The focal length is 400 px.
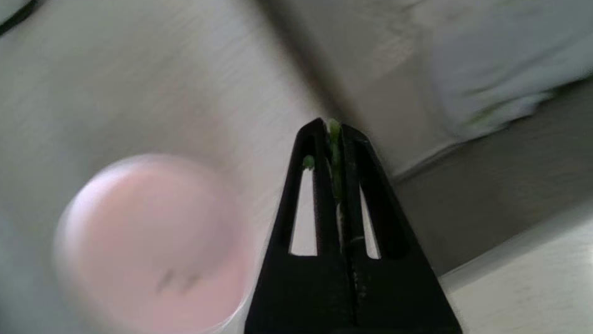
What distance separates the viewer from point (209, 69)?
28.6 cm

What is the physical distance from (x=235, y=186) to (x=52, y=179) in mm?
136

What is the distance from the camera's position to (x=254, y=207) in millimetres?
304

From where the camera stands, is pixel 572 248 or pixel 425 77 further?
pixel 425 77

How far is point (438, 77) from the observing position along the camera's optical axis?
46.1 cm

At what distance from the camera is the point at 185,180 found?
299mm

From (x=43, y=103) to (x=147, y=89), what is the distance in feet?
0.249

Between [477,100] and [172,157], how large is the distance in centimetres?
35.1

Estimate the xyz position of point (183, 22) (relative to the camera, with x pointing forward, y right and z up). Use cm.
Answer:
(27.9, -8.0, 10.2)

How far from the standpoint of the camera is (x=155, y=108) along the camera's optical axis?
0.947 feet

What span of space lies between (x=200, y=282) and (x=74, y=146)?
0.138m

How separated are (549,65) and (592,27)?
0.063 meters

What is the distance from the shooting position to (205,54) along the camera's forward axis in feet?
0.933

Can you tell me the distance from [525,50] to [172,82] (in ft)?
1.287

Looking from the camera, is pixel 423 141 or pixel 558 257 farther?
pixel 423 141

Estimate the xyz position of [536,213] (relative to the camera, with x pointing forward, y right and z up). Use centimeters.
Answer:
(31.0, 18.3, -3.5)

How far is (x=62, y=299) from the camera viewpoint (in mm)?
316

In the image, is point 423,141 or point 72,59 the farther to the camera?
point 423,141

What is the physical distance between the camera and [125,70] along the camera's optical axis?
0.283 meters

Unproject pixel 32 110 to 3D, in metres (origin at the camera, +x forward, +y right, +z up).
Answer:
(0.286, -0.192, 0.041)

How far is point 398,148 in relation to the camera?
487 millimetres
